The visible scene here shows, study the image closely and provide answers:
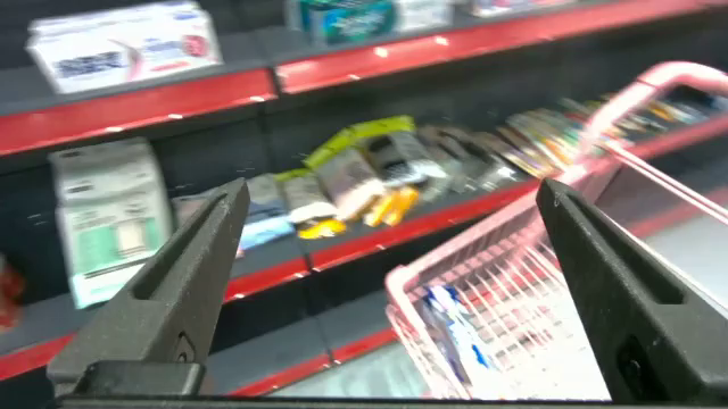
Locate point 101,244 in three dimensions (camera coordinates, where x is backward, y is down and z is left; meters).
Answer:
(-0.747, 0.071, 0.520)

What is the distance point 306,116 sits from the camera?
0.933 meters

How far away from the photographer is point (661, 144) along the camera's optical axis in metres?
1.060

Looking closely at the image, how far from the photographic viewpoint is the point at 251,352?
1.077 m

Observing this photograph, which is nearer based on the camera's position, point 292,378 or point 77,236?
point 77,236

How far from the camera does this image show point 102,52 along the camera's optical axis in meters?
0.451

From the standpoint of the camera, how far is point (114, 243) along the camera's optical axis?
75.0 centimetres

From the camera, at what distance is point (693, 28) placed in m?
1.212

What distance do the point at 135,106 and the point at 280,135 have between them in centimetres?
47.7

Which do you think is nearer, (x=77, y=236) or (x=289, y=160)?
(x=77, y=236)

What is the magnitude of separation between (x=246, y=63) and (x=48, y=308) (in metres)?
0.648

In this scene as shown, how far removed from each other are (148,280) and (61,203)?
88.2 cm

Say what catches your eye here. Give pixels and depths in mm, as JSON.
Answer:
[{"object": "blue-and-white pack", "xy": [449, 323], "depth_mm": 544}]

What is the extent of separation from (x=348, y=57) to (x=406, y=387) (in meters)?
0.946

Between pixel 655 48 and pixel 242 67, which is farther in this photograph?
pixel 655 48

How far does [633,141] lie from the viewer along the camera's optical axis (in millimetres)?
1024

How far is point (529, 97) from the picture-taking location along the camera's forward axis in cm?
115.0

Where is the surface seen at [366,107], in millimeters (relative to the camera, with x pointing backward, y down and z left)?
(-975, -268, -18)
